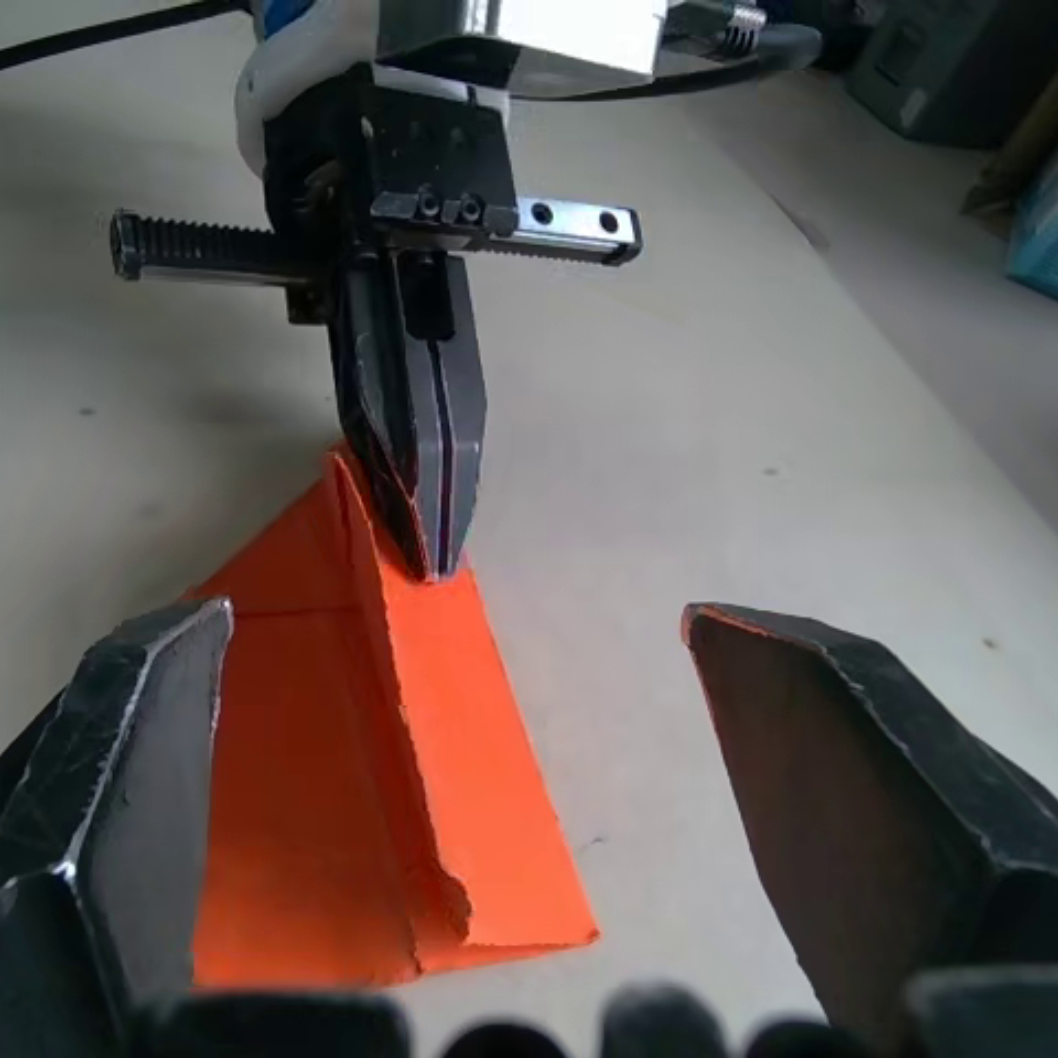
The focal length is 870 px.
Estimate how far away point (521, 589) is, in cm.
21.0
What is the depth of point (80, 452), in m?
0.206
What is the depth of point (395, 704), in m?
0.162
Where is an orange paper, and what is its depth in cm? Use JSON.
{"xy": [389, 849], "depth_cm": 15.7}
